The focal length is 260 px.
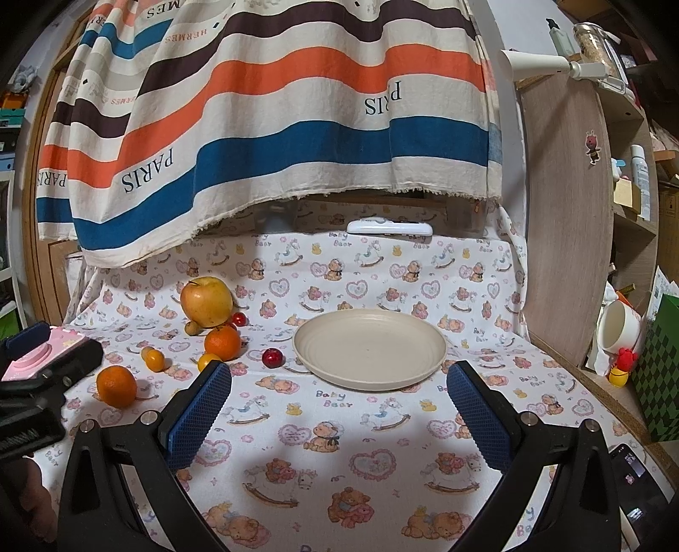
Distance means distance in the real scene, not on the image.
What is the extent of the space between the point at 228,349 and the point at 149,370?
0.120 metres

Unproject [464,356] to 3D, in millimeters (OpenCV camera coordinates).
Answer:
(188, 104, 349)

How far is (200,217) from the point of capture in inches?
12.10

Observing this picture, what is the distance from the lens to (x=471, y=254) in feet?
1.405

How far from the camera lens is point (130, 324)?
378mm

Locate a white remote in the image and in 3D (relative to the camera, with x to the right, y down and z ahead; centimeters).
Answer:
[390,228], at (8.2, -9.3, 40.7)

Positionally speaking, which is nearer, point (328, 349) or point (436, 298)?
point (328, 349)

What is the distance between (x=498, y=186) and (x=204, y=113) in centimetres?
45.6

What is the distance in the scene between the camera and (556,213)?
1.030 feet

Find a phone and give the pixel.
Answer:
(636, 480)

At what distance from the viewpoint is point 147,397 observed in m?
0.213

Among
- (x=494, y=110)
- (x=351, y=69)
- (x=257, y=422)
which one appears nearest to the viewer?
(x=257, y=422)

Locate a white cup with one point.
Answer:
(617, 327)

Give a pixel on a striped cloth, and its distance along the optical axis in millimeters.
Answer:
(276, 119), 337 millimeters

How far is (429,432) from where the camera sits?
0.646 ft

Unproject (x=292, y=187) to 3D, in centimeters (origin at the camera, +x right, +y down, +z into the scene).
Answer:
(-6.8, -14.2, 35.1)

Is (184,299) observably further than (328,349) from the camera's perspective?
Yes

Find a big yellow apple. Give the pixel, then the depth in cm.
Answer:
(206, 300), 36.7 cm

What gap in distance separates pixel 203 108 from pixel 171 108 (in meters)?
0.117

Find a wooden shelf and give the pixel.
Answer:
(568,212)

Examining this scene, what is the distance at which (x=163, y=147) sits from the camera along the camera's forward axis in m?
0.334

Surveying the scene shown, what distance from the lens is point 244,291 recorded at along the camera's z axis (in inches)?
17.45

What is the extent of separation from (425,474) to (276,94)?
0.504 meters
